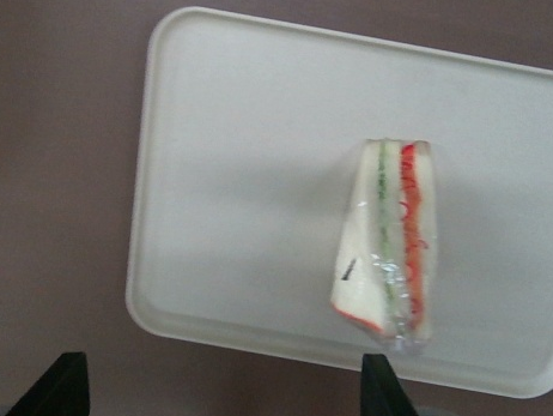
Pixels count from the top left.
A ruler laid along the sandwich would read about 144mm.
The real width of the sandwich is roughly 67mm.
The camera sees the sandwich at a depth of 307mm.
